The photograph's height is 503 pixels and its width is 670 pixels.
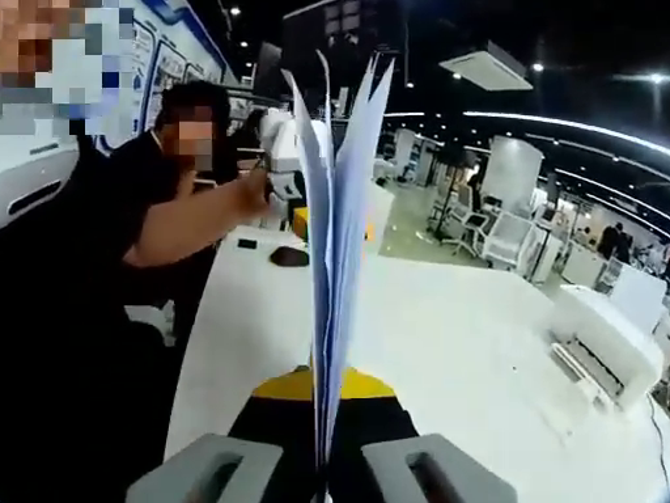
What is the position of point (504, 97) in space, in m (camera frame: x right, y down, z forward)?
(2.811, -2.473, 3.358)

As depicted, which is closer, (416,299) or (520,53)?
(416,299)

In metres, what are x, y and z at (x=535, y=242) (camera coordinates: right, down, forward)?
(2.689, -0.094, 2.971)

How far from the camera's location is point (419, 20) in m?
2.16

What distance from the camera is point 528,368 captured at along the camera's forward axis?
1.469ft

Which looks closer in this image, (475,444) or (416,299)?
(475,444)

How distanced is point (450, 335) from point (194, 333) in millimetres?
486

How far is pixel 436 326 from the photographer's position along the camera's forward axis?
0.55m

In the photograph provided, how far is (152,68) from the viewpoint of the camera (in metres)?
1.73

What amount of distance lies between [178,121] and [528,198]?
21.503ft

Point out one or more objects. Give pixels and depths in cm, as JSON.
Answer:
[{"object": "white table", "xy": [466, 320], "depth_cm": 59.9}]

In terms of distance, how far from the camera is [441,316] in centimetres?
59.3

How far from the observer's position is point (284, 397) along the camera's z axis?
3.38 inches

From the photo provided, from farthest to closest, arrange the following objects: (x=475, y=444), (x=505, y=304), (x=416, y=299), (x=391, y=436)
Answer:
1. (x=505, y=304)
2. (x=416, y=299)
3. (x=475, y=444)
4. (x=391, y=436)

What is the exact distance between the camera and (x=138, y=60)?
1431mm

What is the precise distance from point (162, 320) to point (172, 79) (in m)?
3.10

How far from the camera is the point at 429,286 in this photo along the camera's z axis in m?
0.73

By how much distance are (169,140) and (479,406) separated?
101.6 cm
